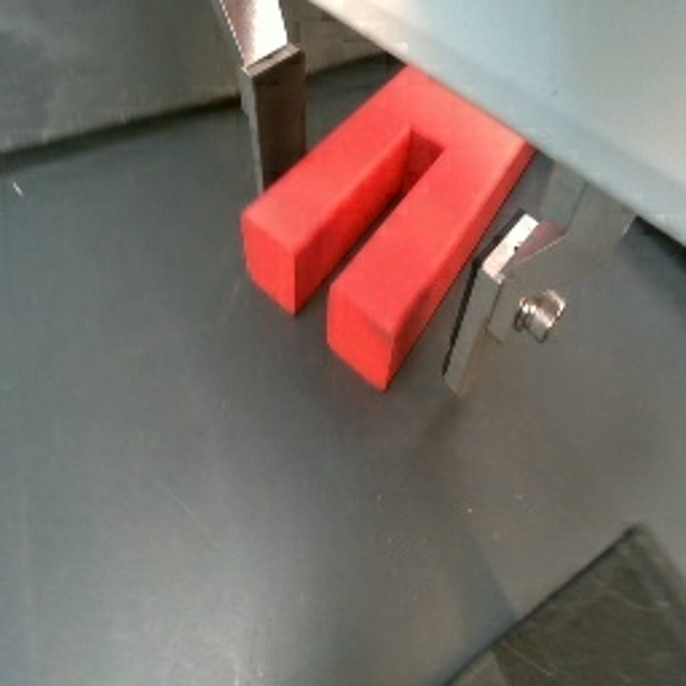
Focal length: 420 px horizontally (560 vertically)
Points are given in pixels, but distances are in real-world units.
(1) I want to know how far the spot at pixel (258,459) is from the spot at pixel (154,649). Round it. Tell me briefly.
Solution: About 5 cm apart.
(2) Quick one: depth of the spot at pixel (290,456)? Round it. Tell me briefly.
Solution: That's 13 cm.
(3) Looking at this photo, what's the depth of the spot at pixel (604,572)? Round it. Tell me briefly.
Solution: Its depth is about 9 cm.
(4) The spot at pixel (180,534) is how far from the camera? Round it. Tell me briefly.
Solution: That's 12 cm.
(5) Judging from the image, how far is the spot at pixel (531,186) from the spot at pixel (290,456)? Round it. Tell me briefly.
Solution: They're about 15 cm apart.
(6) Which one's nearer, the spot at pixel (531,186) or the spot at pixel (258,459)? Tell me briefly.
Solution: The spot at pixel (258,459).
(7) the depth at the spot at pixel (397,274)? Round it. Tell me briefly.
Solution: I'd say 13 cm.
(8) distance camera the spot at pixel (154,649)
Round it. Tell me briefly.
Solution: The depth is 10 cm.
